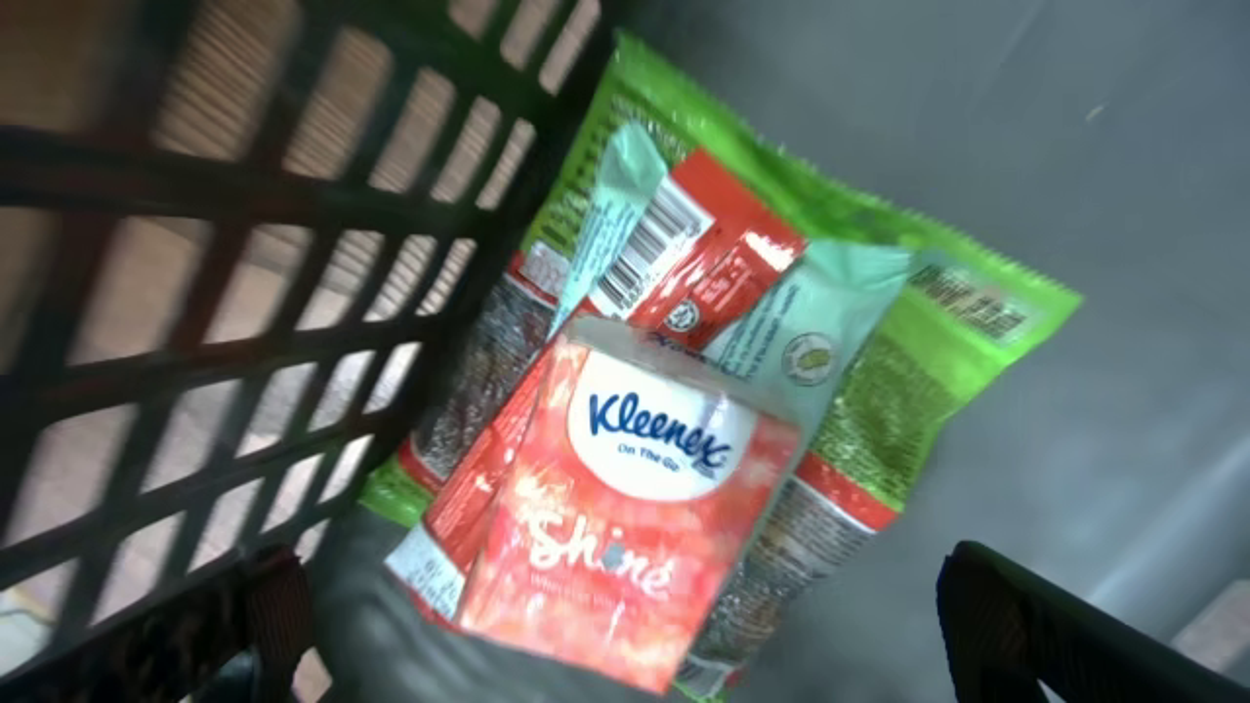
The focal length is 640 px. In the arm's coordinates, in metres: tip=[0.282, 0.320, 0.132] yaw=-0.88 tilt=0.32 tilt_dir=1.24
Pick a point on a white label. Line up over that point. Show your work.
White label: pixel (657, 432)
Spot straight below the gripper: (651, 488)
Gap right in the image ≈ 0.001 m
Gap up in the image ≈ 0.012 m
Image right, in the arm's axes = (cos(yaw), sin(yaw)) = (cos(-0.88), sin(-0.88)) = (0.637, -0.771)
Image up, in the arm's axes = (-sin(yaw), cos(yaw)) = (0.771, 0.637)
Move = gap right × image right + gap up × image up = 0.001 × (0.637, -0.771) + 0.012 × (0.771, 0.637) = (0.010, 0.007) m
New position = tip + move = (0.282, 0.320) + (0.010, 0.007) = (0.292, 0.327) m
Distance to move = √(0.010² + 0.007²) = 0.012 m
Lined up already (within 0.02 m)? 0.012 < 0.02, so yes
